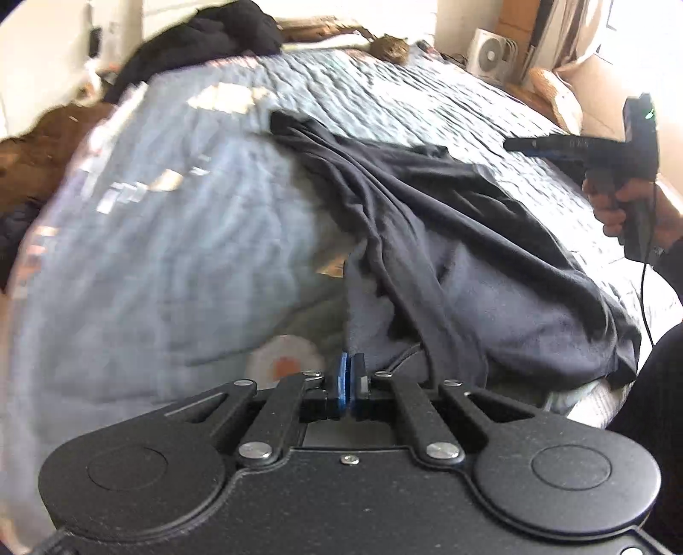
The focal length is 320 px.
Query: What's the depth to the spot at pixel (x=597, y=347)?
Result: 325 mm
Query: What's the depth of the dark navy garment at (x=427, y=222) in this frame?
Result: 438 mm
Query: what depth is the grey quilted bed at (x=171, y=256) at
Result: 345 mm
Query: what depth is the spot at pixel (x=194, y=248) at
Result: 358 mm
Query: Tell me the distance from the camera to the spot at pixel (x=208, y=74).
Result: 834 mm
